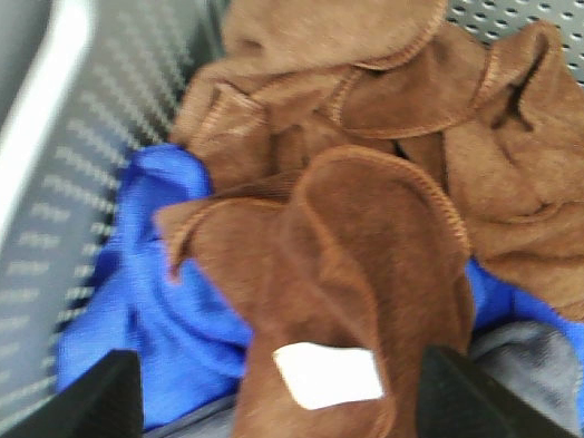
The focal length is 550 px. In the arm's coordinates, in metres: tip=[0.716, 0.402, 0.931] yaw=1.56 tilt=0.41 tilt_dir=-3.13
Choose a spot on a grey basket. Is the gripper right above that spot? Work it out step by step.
Grey basket: pixel (90, 168)
Where the gripper would land: (274, 341)
Gap right in the picture ≈ -0.073 m
Gap up in the picture ≈ 0.063 m
Picture right, in the arm's axes = (cos(yaw), sin(yaw)) = (cos(1.56), sin(1.56)) = (0.011, 1.000)
Picture up, in the arm's axes = (-sin(yaw), cos(yaw)) = (-1.000, 0.011)
Move = gap right * picture right + gap up * picture up = -0.073 * (0.011, 1.000) + 0.063 * (-1.000, 0.011) = (-0.064, -0.072) m
Goal = tip + move = (0.716, 0.402) + (-0.064, -0.072) = (0.652, 0.330) m
Length of the move = sqrt((-0.064)^2 + (-0.072)^2) = 0.096 m
Lined up (within 0.02 m)? 0.096 >= 0.02, so no
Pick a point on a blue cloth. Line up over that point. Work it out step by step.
Blue cloth: pixel (146, 323)
Where the gripper would land: (274, 341)
Gap right in the picture ≈ -0.056 m
Gap up in the picture ≈ 0.001 m
Picture right, in the arm's axes = (cos(yaw), sin(yaw)) = (cos(1.56), sin(1.56)) = (0.011, 1.000)
Picture up, in the arm's axes = (-sin(yaw), cos(yaw)) = (-1.000, 0.011)
Move = gap right * picture right + gap up * picture up = -0.056 * (0.011, 1.000) + 0.001 * (-1.000, 0.011) = (-0.002, -0.056) m
Goal = tip + move = (0.716, 0.402) + (-0.002, -0.056) = (0.714, 0.346) m
Length of the move = sqrt((-0.002)^2 + (-0.056)^2) = 0.056 m
Lined up before the move (within 0.02 m)? 0.056 >= 0.02, so no
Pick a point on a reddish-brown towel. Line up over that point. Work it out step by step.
Reddish-brown towel: pixel (370, 223)
Where the gripper would land: (274, 341)
Gap right in the picture ≈ 0.038 m
Gap up in the picture ≈ 0.045 m
Picture right, in the arm's axes = (cos(yaw), sin(yaw)) = (cos(1.56), sin(1.56)) = (0.011, 1.000)
Picture up, in the arm's axes = (-sin(yaw), cos(yaw)) = (-1.000, 0.011)
Move = gap right * picture right + gap up * picture up = 0.038 * (0.011, 1.000) + 0.045 * (-1.000, 0.011) = (-0.045, 0.038) m
Goal = tip + move = (0.716, 0.402) + (-0.045, 0.038) = (0.671, 0.440) m
Length of the move = sqrt((-0.045)^2 + 0.038^2) = 0.059 m
Lined up before the move (within 0.02 m)? 0.059 >= 0.02, so no
